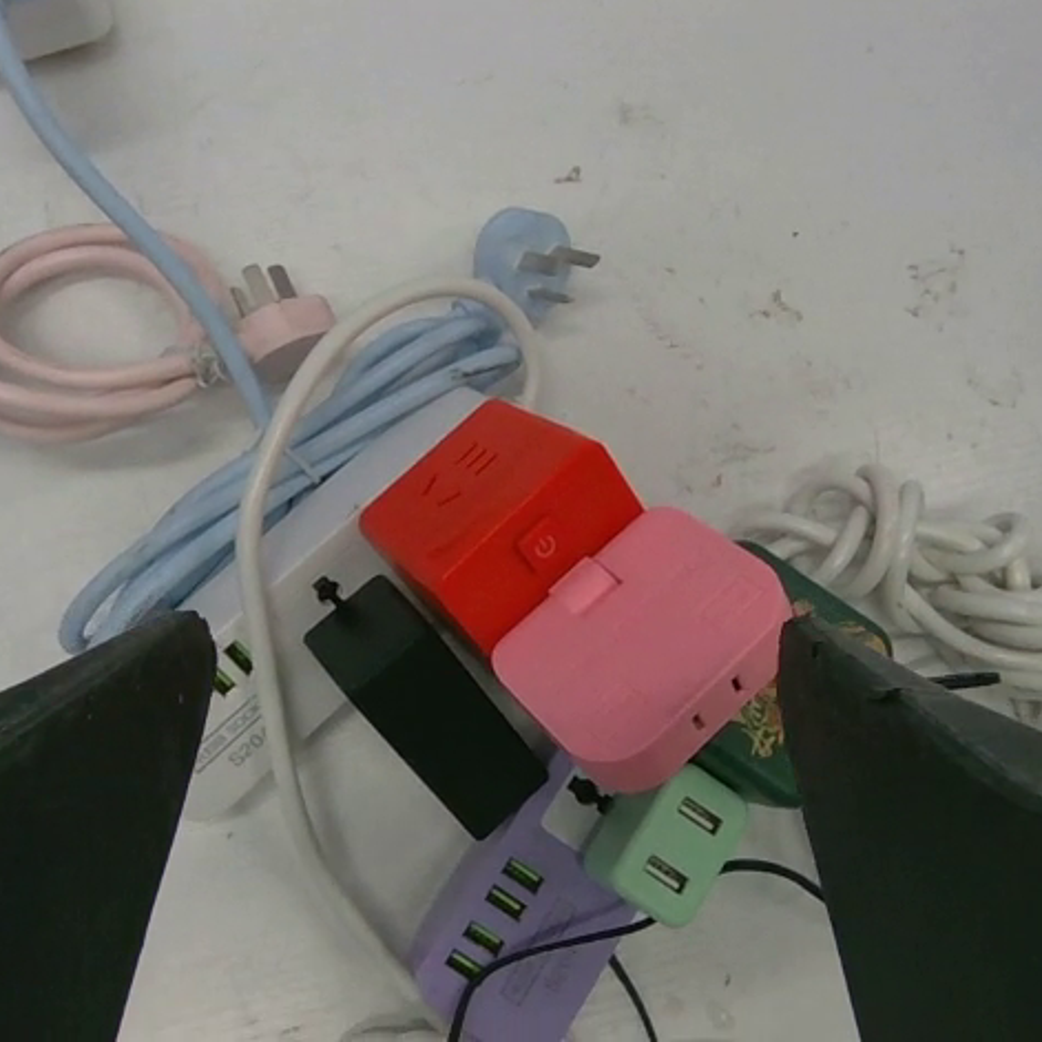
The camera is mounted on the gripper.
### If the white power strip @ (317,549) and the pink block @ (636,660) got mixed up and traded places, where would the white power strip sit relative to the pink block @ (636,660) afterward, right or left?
Right

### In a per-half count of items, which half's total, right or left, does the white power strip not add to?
Right

